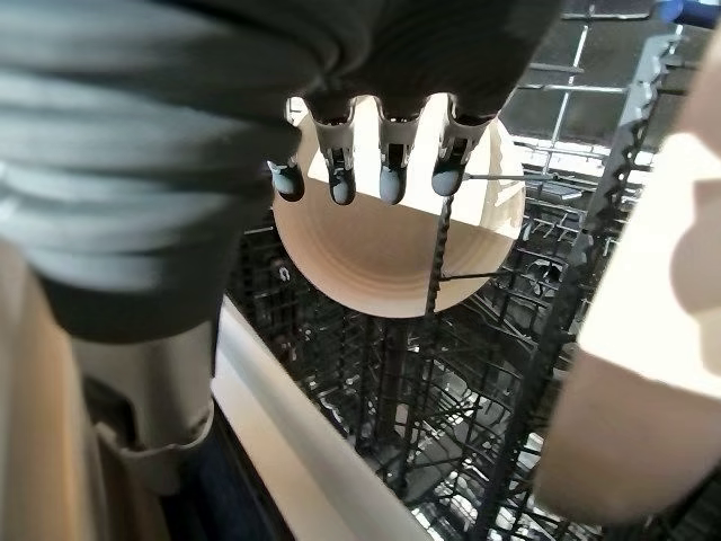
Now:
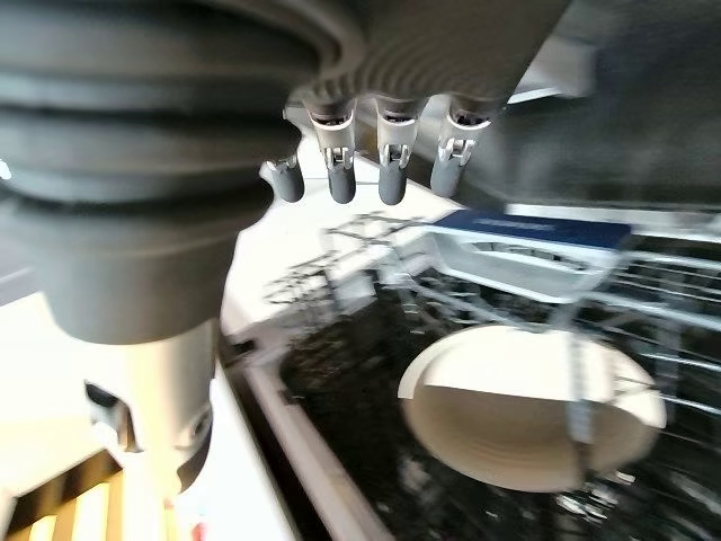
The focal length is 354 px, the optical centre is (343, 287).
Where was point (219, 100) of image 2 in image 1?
on the gripper
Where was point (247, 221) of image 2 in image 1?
on the gripper
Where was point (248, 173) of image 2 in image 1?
on the gripper
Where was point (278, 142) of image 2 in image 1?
on the gripper
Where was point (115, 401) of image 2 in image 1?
on the gripper
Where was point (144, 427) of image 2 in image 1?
on the gripper
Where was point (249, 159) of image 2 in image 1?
on the gripper
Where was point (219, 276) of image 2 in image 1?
on the gripper
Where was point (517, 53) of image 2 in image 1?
on the gripper
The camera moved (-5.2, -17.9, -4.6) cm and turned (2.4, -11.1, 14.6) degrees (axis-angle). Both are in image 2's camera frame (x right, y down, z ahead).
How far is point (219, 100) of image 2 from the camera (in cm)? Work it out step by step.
In image 1: it moves with the camera, so can't triangulate
Depth ≈ 4.8 cm
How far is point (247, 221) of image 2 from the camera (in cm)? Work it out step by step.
In image 1: it moves with the camera, so can't triangulate
Depth ≈ 6.2 cm
